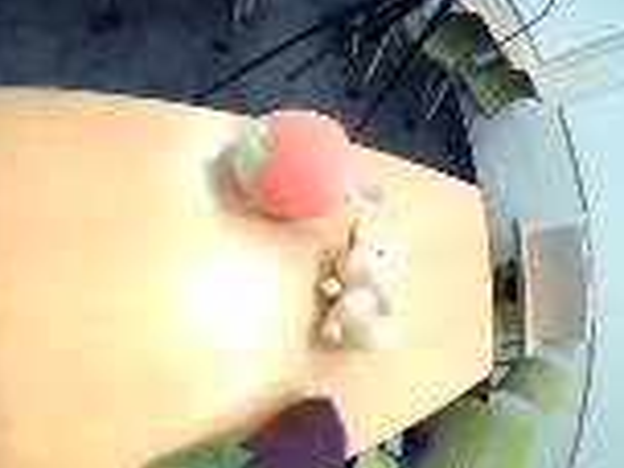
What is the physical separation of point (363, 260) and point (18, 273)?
354 mm

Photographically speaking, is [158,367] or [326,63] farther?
[326,63]

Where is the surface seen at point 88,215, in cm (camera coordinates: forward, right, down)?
(23.2, -19.6, -2.5)

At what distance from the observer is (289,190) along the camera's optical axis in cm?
31.0

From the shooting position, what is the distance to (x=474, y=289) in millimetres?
691

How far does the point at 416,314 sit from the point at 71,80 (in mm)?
1220

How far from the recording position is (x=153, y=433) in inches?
8.94

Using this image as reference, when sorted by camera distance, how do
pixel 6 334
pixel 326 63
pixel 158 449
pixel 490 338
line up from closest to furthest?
pixel 6 334 < pixel 158 449 < pixel 490 338 < pixel 326 63

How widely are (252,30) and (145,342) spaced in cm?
156.6

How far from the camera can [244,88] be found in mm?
1303

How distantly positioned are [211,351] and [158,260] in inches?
4.20

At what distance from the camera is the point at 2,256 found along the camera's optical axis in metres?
0.174

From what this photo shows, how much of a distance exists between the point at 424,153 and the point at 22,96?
2.263 meters

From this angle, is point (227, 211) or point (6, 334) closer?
point (6, 334)

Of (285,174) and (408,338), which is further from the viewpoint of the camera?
(408,338)

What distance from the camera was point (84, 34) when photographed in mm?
866

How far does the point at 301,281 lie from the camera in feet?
1.225

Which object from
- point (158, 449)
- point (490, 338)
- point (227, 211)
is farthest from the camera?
point (490, 338)

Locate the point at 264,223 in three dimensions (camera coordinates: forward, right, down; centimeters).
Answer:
(35.4, -5.2, -1.2)

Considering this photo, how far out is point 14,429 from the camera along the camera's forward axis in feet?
0.472

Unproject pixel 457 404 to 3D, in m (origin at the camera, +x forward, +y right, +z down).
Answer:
(0.973, 0.549, 0.560)

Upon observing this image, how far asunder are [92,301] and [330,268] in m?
0.284

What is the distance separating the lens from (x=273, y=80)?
55.83 inches
